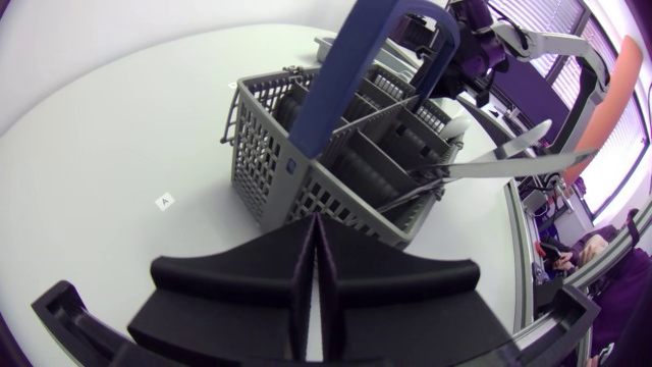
1. How much is the distance from pixel (269, 30) to pixel (225, 88) in millimeters?
399 millimeters
2. How much is the distance from pixel (494, 109) to pixel (491, 252) in millimeters?
1533 millimeters
3. How much is the distance from pixel (290, 103) to pixel (183, 80) in millimeters?
245 millimeters
